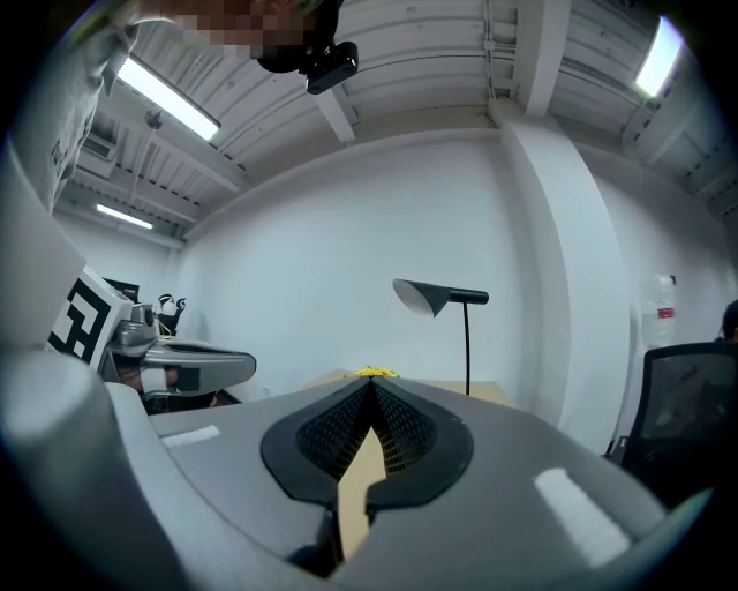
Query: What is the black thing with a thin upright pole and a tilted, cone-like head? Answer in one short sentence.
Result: It is a lamp.
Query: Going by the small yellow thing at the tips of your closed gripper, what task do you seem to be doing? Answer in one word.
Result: Grasping
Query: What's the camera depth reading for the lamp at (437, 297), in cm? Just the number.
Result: 43.3
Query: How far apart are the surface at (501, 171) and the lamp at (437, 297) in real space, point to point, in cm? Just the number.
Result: 128.4
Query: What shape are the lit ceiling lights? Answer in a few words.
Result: Long, straight strips
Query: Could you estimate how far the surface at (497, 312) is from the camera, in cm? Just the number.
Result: 89.4
